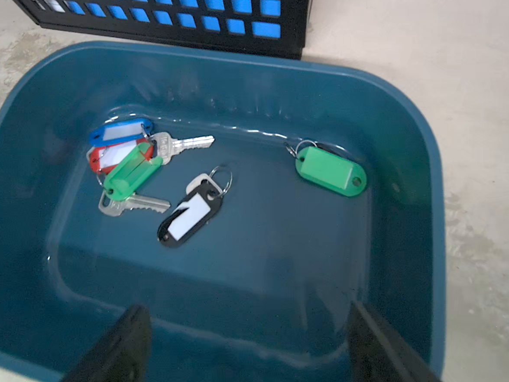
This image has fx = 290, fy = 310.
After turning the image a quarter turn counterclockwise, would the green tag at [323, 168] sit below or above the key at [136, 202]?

above

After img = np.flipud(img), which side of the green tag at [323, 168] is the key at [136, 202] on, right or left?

left

